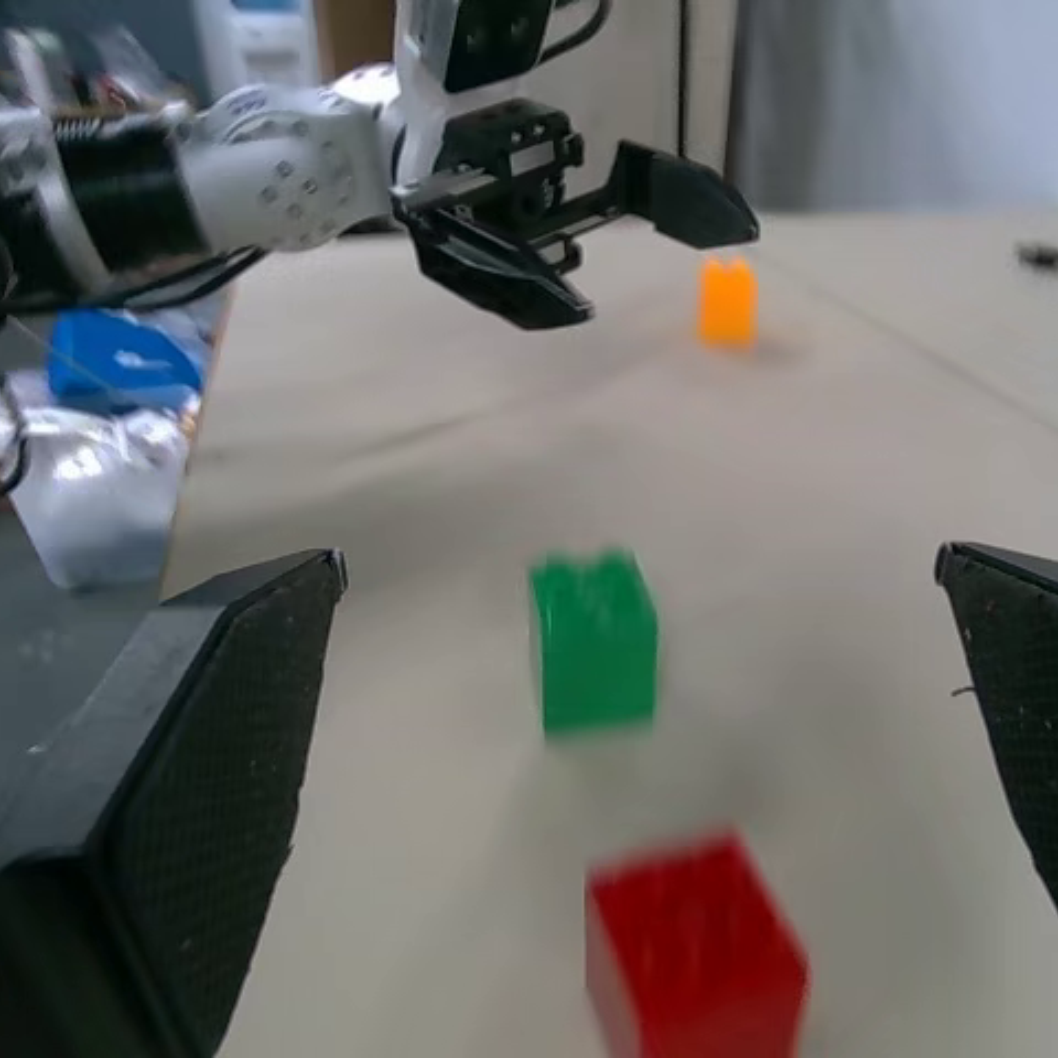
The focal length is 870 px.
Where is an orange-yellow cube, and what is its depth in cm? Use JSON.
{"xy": [730, 298], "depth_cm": 50.8}
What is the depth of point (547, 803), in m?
0.226
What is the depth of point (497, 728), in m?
0.251
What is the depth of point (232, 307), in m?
0.569
